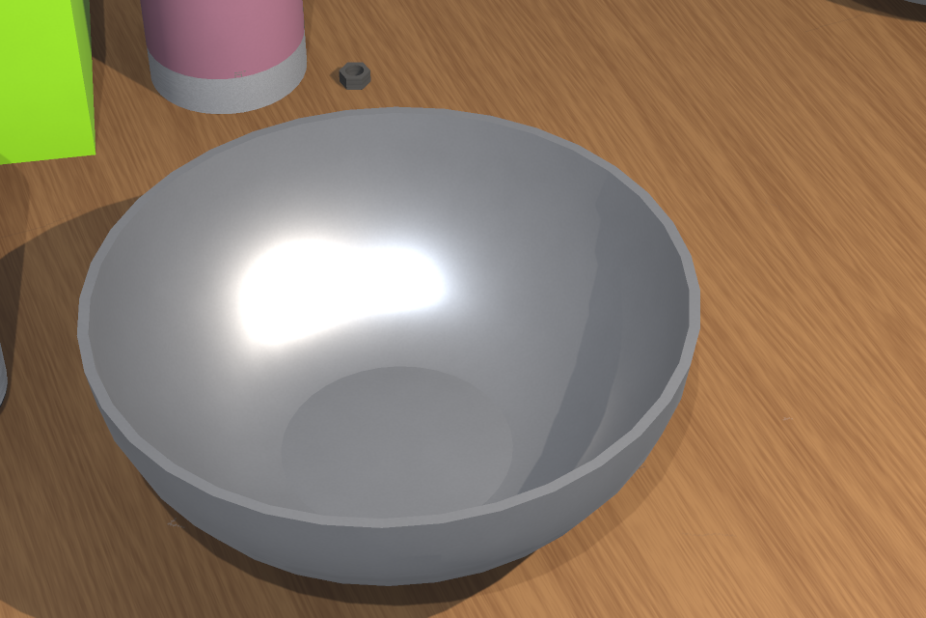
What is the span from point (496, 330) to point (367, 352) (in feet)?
0.13

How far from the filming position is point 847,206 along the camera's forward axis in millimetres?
698

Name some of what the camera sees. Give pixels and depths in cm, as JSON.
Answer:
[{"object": "bowl", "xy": [390, 340], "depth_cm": 64.5}]

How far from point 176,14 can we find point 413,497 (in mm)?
208

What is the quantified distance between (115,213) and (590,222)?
0.17 m

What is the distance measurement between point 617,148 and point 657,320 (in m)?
0.14

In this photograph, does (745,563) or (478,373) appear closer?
(745,563)

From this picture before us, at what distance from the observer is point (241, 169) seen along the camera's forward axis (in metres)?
0.63

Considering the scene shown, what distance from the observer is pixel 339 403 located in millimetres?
628

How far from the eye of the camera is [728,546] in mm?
590

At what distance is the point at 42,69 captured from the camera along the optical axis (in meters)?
0.70

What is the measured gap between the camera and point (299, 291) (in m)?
0.64

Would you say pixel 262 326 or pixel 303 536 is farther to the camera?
pixel 262 326

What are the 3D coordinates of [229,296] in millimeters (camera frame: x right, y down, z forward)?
(-70, -4, 633)

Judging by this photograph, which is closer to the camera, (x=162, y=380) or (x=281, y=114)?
(x=162, y=380)

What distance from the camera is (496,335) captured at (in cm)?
64.1

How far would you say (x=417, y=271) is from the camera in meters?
0.65

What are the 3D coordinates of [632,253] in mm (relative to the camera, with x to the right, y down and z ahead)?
(49, -16, 612)
